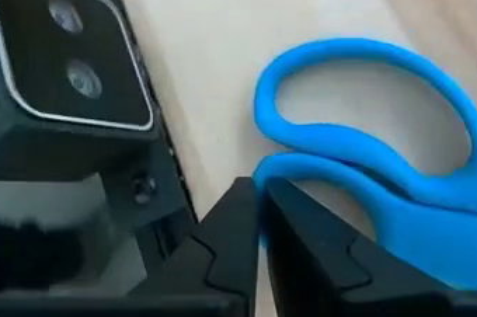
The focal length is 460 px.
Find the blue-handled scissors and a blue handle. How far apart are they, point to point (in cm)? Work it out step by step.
Blue-handled scissors: at (460, 227), depth ≈ 9.5 cm
Blue handle: at (476, 191), depth ≈ 9.4 cm
Difference in the image plane ≈ 0.8 cm
Depth difference = 9.5 - 9.4 = 0.1 cm
Distance = √(difference in the image plane² + depth difference²) = √(0.8² + 0.1²) = 0.8 cm
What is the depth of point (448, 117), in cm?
10.2
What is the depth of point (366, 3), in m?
0.113
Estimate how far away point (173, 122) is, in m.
0.132
